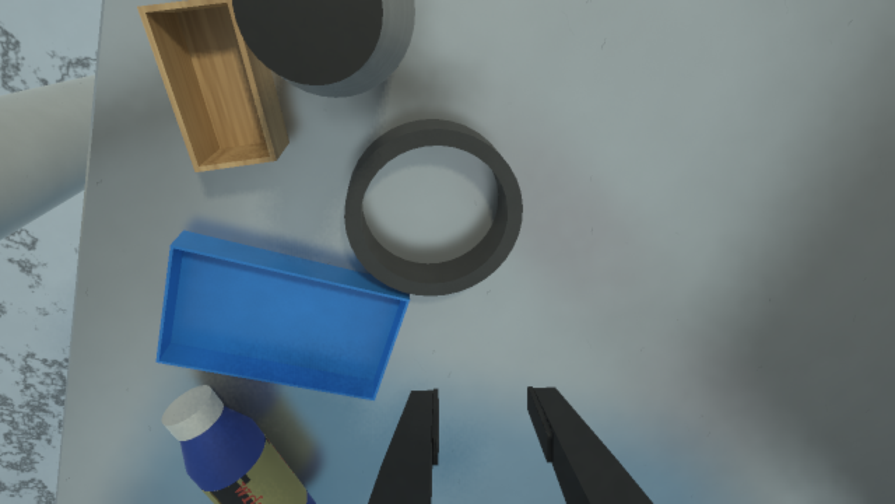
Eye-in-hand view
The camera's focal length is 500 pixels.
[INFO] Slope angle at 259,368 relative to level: 90 degrees
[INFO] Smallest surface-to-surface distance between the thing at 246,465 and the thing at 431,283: 12 centimetres
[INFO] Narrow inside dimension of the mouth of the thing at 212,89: 3 centimetres
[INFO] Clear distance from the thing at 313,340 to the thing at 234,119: 5 centimetres
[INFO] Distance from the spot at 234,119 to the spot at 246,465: 20 centimetres
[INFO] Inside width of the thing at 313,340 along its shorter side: 7 centimetres
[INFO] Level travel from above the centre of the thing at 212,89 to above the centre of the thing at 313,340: 13 centimetres
